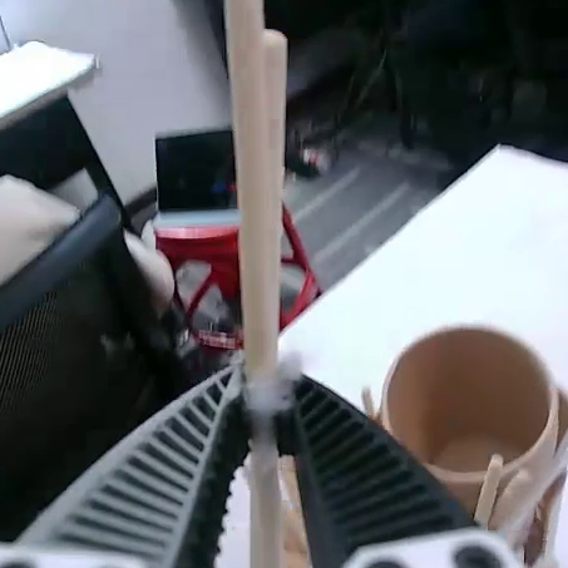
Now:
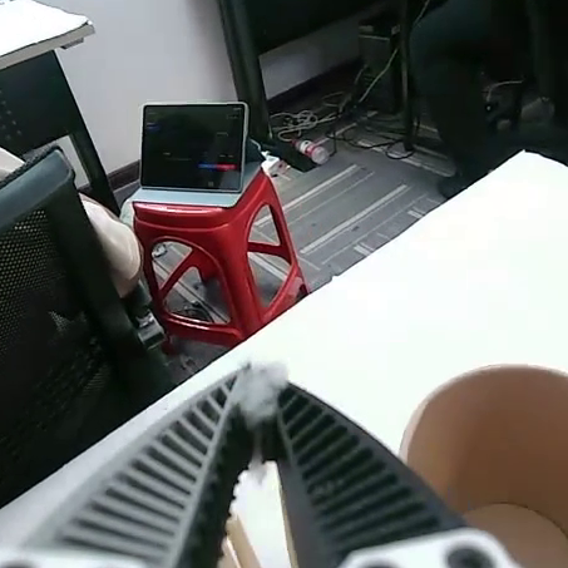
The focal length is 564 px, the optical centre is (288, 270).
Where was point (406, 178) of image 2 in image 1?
[406, 176]
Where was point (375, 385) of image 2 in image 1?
[383, 368]
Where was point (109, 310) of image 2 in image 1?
[150, 331]
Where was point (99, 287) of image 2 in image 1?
[143, 310]
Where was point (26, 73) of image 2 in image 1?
[42, 118]
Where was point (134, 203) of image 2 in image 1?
[155, 230]
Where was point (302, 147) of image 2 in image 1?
[306, 157]
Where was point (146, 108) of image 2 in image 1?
[158, 140]
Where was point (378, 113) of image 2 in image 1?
[375, 115]
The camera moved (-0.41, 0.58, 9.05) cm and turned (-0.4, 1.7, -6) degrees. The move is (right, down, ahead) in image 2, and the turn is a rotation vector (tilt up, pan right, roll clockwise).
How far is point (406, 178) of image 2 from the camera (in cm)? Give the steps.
In image 1: (406, 176)
Lens distortion: small
Corrected for the turn = (406, 176) rotated by (0.4, -1.7, 6) degrees = (398, 184)
Shift in x = 398 - 406 = -8 px, too small to triangulate
Estimated depth ≈ 209.4 cm
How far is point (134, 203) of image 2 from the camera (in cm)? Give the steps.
In image 1: (155, 230)
Lens distortion: small
Corrected for the turn = (155, 230) rotated by (0.4, -1.7, 6) degrees = (142, 211)
Shift in x = 142 - 134 = 8 px, too small to triangulate
Estimated depth ≈ 132.1 cm
